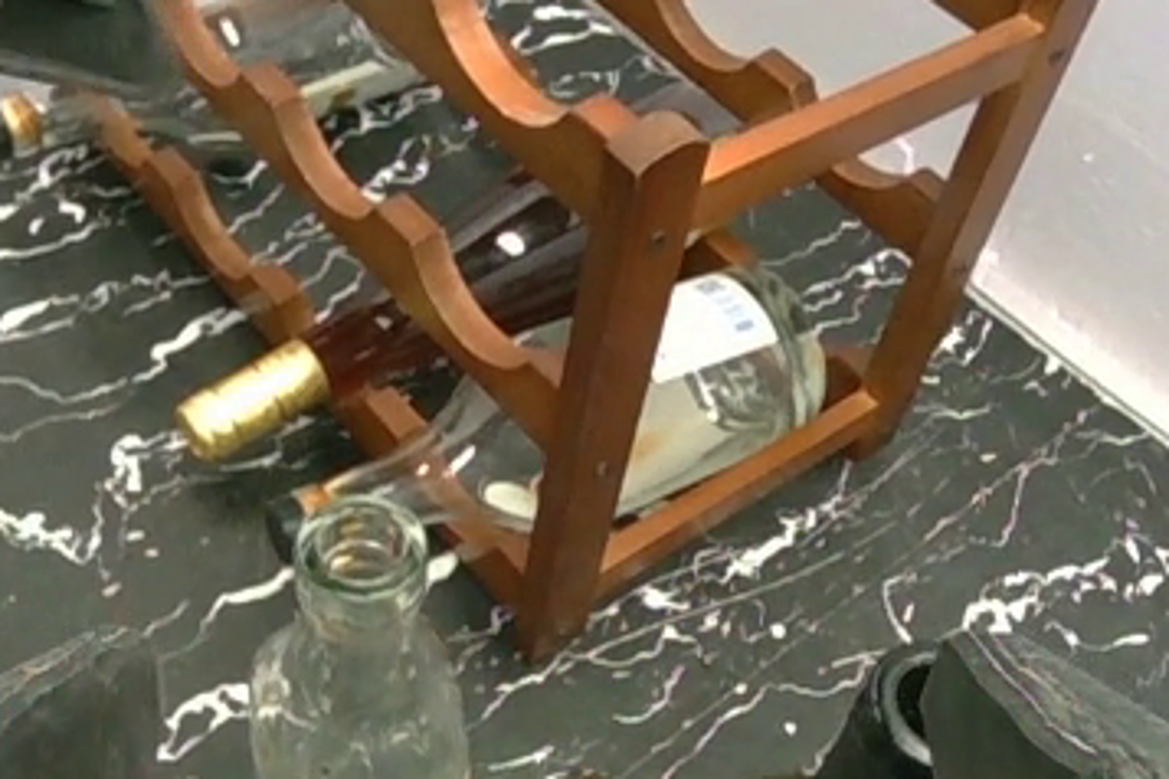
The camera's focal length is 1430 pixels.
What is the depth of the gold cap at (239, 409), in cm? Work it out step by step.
True size ~ 6.5 cm
Endpoints: (188, 438), (319, 365)
Apparent size = sqrt((319 - 188)**2 + (438 - 365)**2) = 150 px
Depth = focal length * true size / apparent size = 1430 * 6.5 / 150 = 62.0 cm
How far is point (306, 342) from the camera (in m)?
0.638
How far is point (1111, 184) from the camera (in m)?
0.738
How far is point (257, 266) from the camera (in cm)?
66.6
